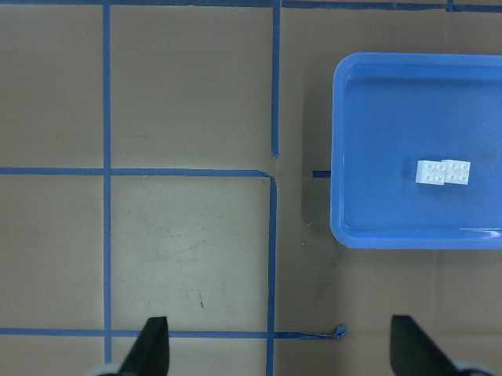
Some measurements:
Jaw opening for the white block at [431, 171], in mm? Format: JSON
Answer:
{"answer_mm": 38}
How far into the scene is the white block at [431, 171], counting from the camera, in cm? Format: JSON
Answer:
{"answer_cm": 50.5}
